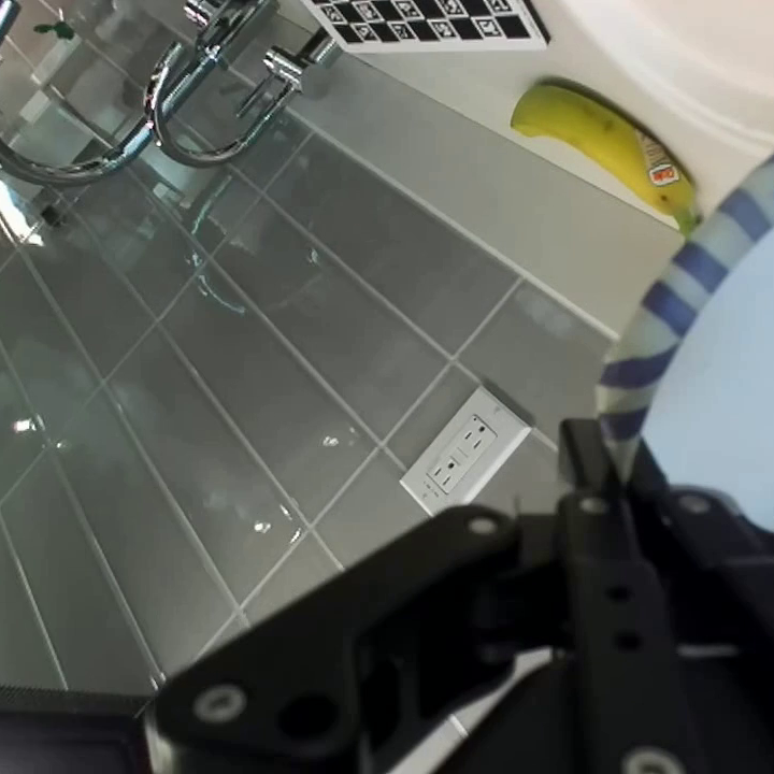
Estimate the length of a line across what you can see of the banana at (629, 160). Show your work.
Actual size: about 14.9 cm
Endpoints: (524, 95), (694, 200)
Size in pixels = sqrt((694 - 524)^2 + (200 - 95)^2) = 200 px
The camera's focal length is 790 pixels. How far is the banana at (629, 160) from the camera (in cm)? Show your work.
Distance = focal length * actual size / size in pixels = 790 * 14.9 / 200 = 58.9 cm
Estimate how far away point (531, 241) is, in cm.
76.3
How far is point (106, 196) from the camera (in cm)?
125.7
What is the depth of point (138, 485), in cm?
96.0
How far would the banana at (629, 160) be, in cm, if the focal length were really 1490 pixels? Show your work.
Distance = focal length * actual size / size in pixels = 1490 * 14.9 / 200 = 111.0 cm
